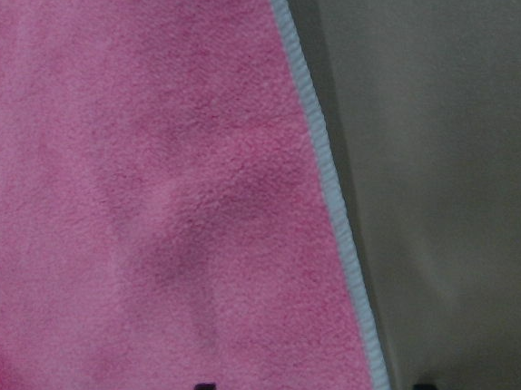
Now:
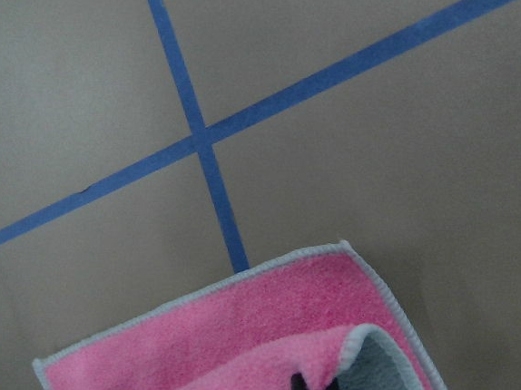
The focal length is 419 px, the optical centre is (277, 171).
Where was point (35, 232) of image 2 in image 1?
out of view
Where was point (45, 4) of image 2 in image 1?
out of view
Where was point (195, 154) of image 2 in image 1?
out of view
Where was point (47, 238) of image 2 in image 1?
out of view
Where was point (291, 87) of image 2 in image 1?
out of view
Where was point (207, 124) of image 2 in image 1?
out of view
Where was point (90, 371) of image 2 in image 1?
out of view
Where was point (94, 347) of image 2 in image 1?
out of view
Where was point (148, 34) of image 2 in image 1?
out of view
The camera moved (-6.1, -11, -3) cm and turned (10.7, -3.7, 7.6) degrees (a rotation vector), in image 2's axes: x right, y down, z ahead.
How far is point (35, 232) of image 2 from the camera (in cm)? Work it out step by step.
In image 1: out of view, so can't triangulate
Depth: about 28.7 cm
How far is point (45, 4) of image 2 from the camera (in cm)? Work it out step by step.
In image 1: out of view, so can't triangulate
Depth: about 28.4 cm
